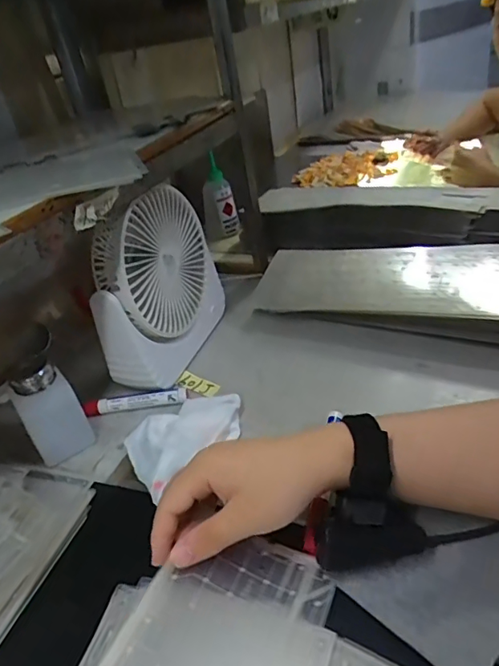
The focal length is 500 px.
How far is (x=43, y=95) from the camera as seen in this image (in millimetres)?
708

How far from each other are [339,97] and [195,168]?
3.746 ft

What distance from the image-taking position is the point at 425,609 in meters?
0.315

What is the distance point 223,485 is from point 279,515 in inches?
1.68

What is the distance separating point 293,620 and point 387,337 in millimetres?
335

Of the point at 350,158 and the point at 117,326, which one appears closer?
the point at 117,326

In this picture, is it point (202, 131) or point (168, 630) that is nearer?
point (168, 630)

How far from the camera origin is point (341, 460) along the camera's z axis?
335 mm

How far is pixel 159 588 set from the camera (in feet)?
1.086

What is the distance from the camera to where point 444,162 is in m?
1.020

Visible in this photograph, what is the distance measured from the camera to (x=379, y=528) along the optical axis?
1.078 ft

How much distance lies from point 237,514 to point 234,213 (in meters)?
0.676

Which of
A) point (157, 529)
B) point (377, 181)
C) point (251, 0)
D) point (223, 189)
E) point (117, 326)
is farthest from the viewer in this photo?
point (377, 181)

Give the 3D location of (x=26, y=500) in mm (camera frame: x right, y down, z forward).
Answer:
(-187, 140, 419)

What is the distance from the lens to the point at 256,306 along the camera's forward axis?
64.9cm

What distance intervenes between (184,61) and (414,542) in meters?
0.788

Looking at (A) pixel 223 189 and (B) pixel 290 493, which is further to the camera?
(A) pixel 223 189

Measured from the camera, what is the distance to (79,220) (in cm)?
39.5

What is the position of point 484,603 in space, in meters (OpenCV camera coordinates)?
(0.146, 0.167, 0.310)

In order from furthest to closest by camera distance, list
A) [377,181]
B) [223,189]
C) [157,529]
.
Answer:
[377,181], [223,189], [157,529]

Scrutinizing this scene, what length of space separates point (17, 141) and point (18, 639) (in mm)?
590

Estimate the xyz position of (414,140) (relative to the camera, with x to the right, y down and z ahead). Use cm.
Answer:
(39.1, -45.6, 118.4)

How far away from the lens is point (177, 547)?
33.5 cm
